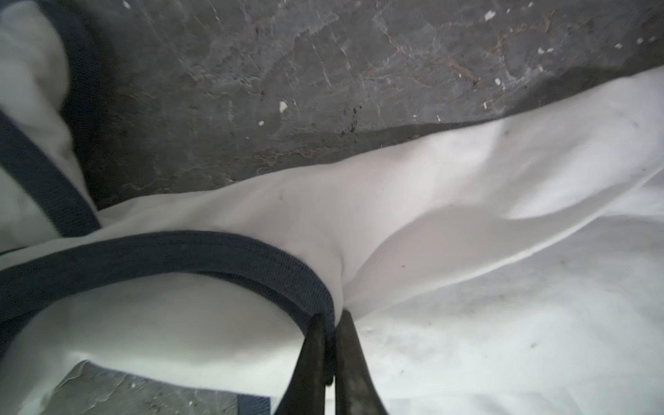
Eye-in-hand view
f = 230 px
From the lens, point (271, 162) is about 14.6 cm away.
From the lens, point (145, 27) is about 15.0 cm away.
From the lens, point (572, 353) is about 12.1 cm away.
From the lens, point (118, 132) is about 14.8 cm away.
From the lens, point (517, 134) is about 13.9 cm away.
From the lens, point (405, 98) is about 14.6 cm away.
